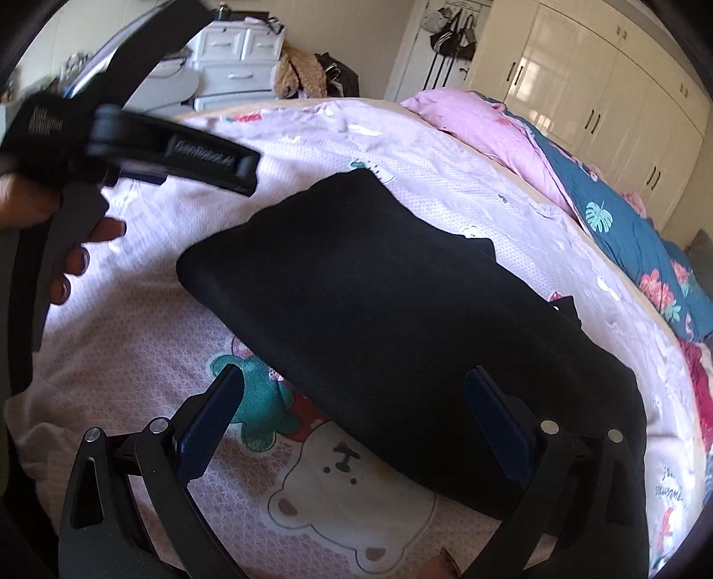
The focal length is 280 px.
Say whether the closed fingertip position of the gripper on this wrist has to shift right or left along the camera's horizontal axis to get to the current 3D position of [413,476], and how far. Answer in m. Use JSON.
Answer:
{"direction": "right", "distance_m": 0.028}

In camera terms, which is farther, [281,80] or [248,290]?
[281,80]

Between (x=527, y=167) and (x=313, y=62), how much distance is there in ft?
4.76

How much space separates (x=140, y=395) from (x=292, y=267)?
12.0 cm

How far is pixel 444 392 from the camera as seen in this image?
0.453 ft

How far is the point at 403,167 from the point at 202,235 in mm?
311

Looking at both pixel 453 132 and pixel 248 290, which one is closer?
pixel 248 290

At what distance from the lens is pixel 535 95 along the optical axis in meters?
1.50

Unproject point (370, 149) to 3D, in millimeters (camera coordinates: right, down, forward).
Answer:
(27, -246, 423)

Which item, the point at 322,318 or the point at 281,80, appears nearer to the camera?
the point at 322,318

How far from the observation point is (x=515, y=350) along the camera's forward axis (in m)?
0.17

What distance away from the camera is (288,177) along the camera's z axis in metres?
0.28

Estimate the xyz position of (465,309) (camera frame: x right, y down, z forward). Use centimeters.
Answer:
(7.9, 1.2, 18.5)

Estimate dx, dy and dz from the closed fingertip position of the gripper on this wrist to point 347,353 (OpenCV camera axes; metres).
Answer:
(-0.005, -0.005, 0.012)

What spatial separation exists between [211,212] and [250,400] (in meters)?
0.17

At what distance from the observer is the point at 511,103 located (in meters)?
1.68

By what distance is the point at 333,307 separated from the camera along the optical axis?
15.8 centimetres

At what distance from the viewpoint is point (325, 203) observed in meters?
0.22

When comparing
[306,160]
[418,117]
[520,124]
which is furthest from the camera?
[418,117]

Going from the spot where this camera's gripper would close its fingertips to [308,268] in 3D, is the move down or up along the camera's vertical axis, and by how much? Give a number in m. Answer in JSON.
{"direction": "up", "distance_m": 0.052}

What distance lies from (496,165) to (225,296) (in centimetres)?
99.2

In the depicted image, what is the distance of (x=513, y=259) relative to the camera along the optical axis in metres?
0.30

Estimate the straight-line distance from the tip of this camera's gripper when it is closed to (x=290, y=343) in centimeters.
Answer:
3.7

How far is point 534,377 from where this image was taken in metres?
0.16

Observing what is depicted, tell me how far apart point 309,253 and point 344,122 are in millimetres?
457

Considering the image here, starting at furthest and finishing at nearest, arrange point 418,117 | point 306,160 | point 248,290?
1. point 418,117
2. point 306,160
3. point 248,290

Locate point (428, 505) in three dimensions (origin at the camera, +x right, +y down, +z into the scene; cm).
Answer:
(3.9, 11.2, 10.7)
